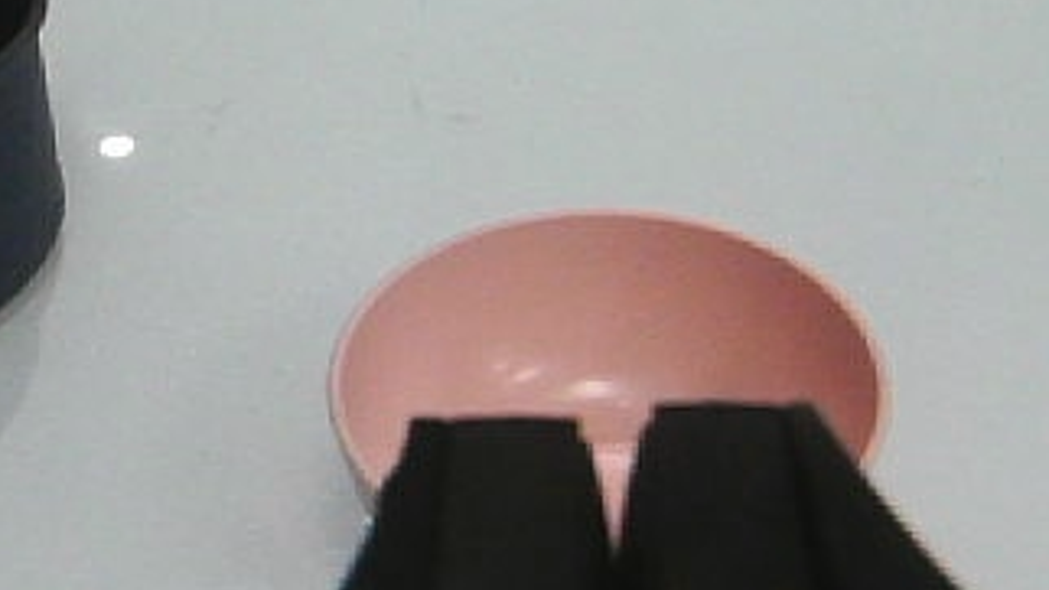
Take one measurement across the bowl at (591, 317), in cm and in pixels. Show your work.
Actual span ~ 13.3 cm
Edge pixels: (333, 368), (877, 368)
Apparent span = 877 - 333 = 544 px
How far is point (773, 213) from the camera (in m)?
0.549
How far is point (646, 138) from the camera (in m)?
0.591
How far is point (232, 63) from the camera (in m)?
0.634
